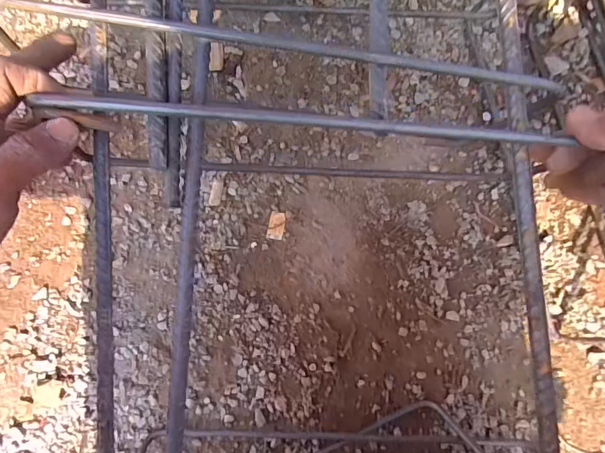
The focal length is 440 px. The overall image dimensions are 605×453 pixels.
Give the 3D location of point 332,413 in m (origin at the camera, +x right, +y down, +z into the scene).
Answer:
(0.029, 0.181, 0.425)

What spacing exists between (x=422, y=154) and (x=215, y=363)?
0.301 metres

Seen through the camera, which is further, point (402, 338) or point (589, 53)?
point (589, 53)

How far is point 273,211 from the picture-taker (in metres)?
0.447

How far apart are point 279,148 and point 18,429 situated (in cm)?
36.7

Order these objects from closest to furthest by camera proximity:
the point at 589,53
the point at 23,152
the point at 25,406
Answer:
the point at 23,152, the point at 25,406, the point at 589,53

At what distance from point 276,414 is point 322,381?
0.178ft

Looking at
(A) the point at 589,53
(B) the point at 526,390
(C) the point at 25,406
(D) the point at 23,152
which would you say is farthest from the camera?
(A) the point at 589,53

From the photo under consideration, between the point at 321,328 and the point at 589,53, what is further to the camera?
the point at 589,53

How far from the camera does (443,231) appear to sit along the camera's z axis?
46.5cm

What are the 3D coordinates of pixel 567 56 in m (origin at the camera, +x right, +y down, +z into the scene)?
(0.288, -0.186, 0.495)

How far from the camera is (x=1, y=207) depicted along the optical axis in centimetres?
20.5

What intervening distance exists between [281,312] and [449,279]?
17.5cm

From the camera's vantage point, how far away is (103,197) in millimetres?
252

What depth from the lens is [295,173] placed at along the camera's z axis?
45.3 cm

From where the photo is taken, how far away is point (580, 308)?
0.460 metres

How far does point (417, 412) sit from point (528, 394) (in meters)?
0.109

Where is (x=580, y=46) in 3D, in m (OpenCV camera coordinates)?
(0.299, -0.195, 0.492)

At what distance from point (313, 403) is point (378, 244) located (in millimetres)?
169

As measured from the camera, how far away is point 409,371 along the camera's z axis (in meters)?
0.438

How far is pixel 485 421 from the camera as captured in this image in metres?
0.435

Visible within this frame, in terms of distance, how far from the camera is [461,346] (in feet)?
1.467

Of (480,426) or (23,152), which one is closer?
(23,152)
